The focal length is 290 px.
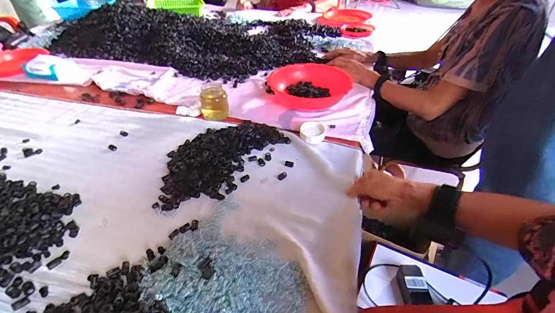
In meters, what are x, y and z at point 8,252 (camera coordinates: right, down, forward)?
(-0.439, 0.156, 0.467)

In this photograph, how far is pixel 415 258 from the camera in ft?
2.69

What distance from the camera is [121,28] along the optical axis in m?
1.15

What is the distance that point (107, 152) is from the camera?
2.250 feet

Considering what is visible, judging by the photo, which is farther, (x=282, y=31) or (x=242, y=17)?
(x=242, y=17)

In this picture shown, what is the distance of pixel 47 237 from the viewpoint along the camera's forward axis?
496 mm

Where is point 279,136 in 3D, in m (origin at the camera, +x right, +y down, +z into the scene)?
(0.005, -0.050, 0.722)

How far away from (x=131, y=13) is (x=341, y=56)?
0.88 metres

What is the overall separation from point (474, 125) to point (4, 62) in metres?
1.66

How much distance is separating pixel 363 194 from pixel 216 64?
728 millimetres

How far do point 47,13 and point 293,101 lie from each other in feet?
7.66

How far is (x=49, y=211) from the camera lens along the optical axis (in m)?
0.53

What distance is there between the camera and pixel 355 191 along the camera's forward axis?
535mm

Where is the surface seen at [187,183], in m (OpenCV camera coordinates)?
(-0.182, 0.055, 0.579)

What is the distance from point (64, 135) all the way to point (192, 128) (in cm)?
32.6

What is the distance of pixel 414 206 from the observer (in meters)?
0.48

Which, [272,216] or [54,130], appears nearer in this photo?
[272,216]

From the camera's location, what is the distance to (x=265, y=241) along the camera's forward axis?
1.599 ft

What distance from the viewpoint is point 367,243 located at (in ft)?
2.82

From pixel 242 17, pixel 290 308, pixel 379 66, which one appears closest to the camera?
pixel 290 308

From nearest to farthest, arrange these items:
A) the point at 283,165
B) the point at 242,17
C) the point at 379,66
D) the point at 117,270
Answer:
the point at 117,270 → the point at 283,165 → the point at 379,66 → the point at 242,17

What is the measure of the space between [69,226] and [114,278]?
0.17m

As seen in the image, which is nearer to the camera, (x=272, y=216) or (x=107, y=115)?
(x=272, y=216)
